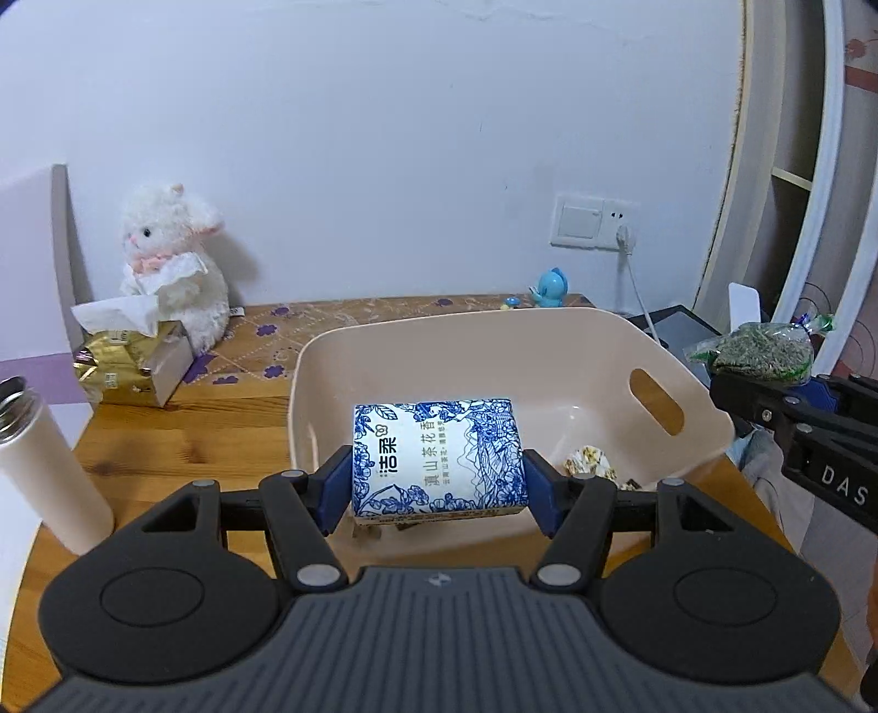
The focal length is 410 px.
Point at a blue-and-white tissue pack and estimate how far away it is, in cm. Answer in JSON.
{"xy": [437, 458], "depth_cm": 13.9}
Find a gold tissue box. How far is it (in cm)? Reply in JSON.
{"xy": [132, 368], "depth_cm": 36.6}
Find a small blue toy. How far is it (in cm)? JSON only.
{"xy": [552, 286], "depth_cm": 59.5}
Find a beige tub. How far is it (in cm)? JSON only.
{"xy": [648, 340], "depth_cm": 33.8}
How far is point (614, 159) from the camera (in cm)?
57.4
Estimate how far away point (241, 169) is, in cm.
47.8
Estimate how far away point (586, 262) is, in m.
0.678
